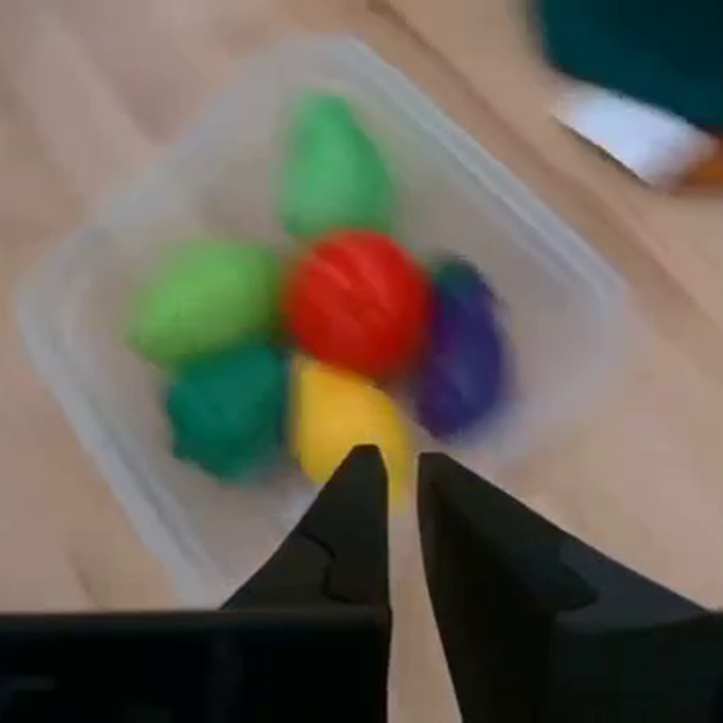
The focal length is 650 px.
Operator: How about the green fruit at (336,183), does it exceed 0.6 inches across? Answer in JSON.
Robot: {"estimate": true}
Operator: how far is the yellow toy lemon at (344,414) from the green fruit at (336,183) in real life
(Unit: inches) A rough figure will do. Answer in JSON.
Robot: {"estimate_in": 4}
